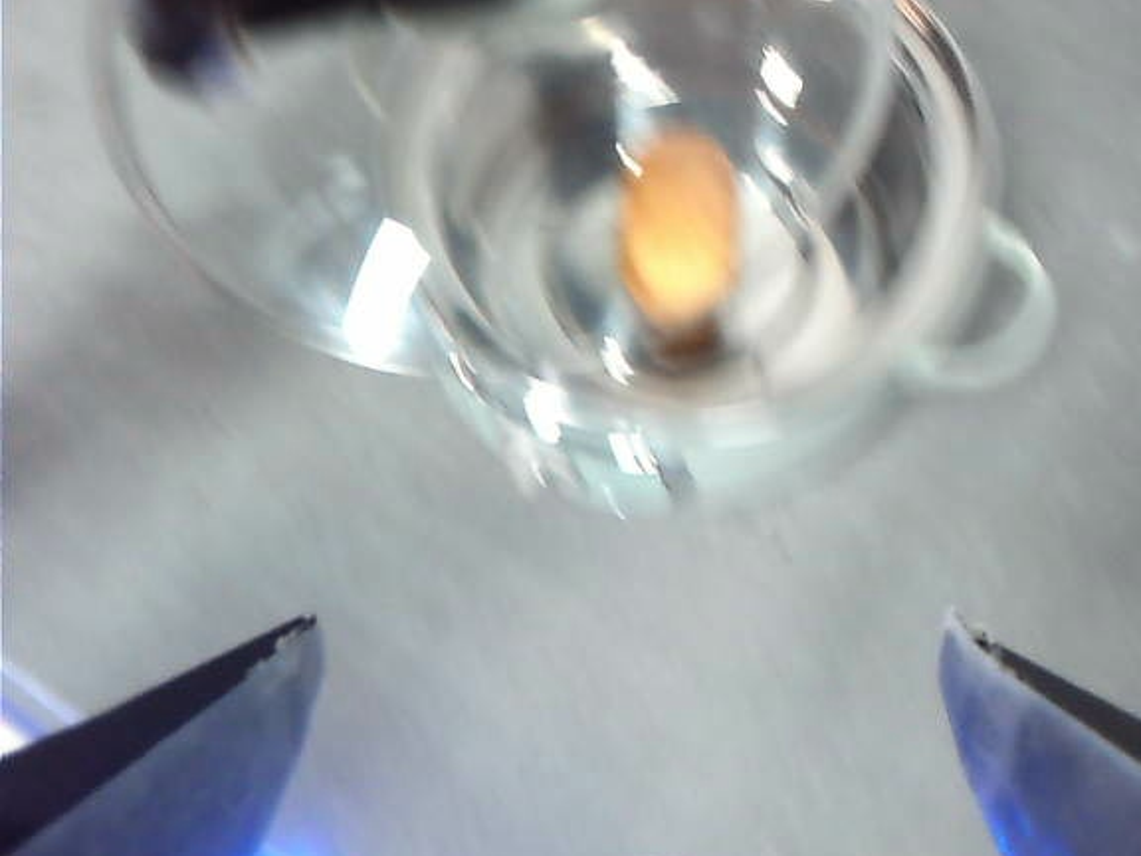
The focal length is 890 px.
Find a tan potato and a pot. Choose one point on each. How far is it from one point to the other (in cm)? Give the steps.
Tan potato: at (678, 228), depth: about 38.7 cm
Pot: at (971, 333), depth: about 47.6 cm
Offset across the image: about 16.2 cm
Depth offset = 47.6 - 38.7 = 8.9 cm
Distance = sqrt(offset across the image^2 + depth offset^2) = sqrt(16.2^2 + 8.9^2) = 18.5 cm
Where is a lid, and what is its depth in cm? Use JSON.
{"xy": [240, 195], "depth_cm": 50.1}
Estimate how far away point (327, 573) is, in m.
0.451
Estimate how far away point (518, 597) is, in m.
0.448
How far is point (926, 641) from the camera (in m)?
0.440
